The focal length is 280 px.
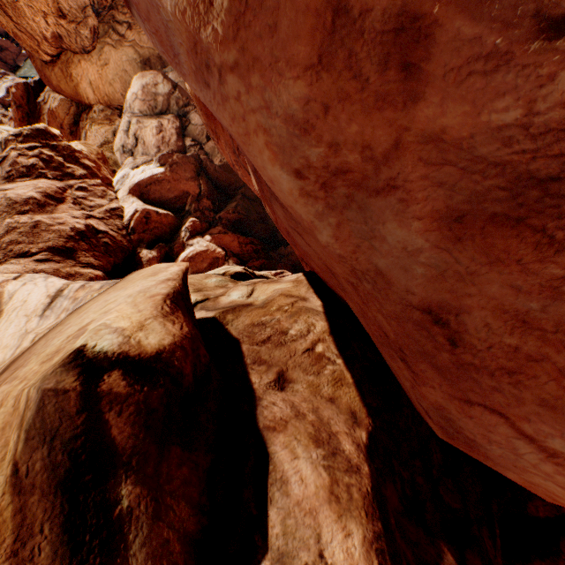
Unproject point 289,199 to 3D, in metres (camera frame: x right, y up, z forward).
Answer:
(0.09, 1.17, 4.01)

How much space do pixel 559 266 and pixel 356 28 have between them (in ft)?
8.39

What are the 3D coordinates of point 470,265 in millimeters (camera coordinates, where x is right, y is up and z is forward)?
(1905, 174, 2855)

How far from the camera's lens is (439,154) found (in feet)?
8.02

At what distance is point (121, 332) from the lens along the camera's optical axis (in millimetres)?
3902

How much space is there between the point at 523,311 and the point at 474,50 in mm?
2304

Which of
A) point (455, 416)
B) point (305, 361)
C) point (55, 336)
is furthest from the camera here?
point (305, 361)

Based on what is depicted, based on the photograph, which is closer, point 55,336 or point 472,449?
point 472,449

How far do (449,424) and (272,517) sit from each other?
285 cm

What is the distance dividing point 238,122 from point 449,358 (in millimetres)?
3815

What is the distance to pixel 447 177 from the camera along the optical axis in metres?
2.54

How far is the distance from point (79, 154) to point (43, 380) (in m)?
24.7

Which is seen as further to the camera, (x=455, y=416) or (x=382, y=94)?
(x=455, y=416)

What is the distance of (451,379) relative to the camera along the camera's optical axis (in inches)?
137

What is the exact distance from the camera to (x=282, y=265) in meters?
23.4

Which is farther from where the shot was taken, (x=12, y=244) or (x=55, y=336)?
(x=12, y=244)

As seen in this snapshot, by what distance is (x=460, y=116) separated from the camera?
2086mm

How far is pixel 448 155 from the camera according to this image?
242 centimetres

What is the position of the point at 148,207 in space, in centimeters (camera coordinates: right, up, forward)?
(-970, 547, 2048)

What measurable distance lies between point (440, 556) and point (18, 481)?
23.2 feet

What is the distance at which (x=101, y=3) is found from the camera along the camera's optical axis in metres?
26.8

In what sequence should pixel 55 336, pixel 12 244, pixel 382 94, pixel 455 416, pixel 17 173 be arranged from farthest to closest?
pixel 17 173 → pixel 12 244 → pixel 55 336 → pixel 455 416 → pixel 382 94

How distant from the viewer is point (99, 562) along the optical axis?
2.76 metres
